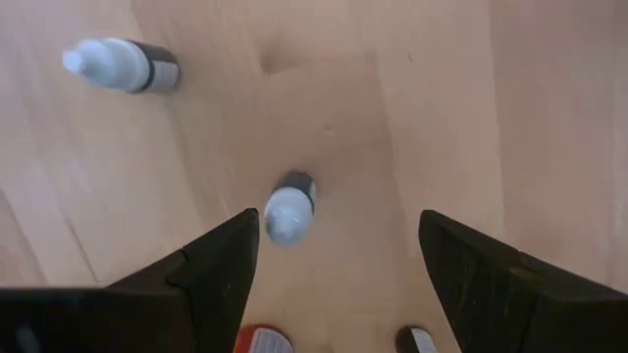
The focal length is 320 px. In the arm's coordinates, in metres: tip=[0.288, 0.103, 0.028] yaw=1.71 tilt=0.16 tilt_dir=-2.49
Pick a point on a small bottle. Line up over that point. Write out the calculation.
Small bottle: at (289, 208)
Where the gripper would land: (344, 198)
Error right in the image ≈ -0.020 m
Error up in the image ≈ 0.007 m, after correcting for the viewing angle (in raw pixels, the point is below the landing spot)
Image right, in the arm's axes = (cos(yaw), sin(yaw)) = (cos(1.71), sin(1.71)) = (-0.139, 0.990)
Image up, in the arm's axes = (-sin(yaw), cos(yaw)) = (-0.990, -0.139)
Move = error right × image right + error up × image up = -0.020 × (-0.139, 0.990) + 0.007 × (-0.990, -0.139) = (-0.004, -0.021) m
New position = tip + move = (0.288, 0.103) + (-0.004, -0.021) = (0.284, 0.082) m
Length of the move = √((-0.004)² + (-0.021)²) = 0.021 m
Lined up already (within 0.02 m)? 0.021 ≥ 0.02, so no
